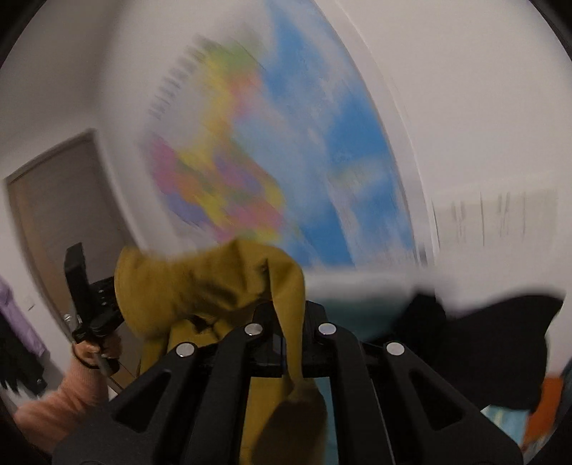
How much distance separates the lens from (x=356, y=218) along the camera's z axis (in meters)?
0.454

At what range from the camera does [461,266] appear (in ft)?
1.156

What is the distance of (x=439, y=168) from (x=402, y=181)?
0.247 feet

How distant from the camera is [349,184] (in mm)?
415

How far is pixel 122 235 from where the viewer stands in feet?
4.345

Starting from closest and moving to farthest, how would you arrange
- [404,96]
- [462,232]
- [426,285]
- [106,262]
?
[404,96] → [462,232] → [426,285] → [106,262]

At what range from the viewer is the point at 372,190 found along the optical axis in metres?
0.391

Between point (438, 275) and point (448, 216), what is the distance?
0.149m

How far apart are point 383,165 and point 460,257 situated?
255 mm

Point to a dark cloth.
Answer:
(501,351)

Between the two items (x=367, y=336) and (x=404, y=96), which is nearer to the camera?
(x=404, y=96)

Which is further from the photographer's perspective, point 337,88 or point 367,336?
point 367,336

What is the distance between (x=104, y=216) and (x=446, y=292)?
1900mm

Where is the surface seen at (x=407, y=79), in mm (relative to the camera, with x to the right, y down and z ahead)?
(178, -224, 223)

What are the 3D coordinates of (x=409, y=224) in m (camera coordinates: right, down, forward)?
(0.248, -0.020, 0.385)

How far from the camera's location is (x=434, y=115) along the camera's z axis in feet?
0.764

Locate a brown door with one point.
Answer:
(61, 215)

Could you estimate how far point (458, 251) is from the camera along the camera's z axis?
345mm

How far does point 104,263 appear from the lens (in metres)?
1.197
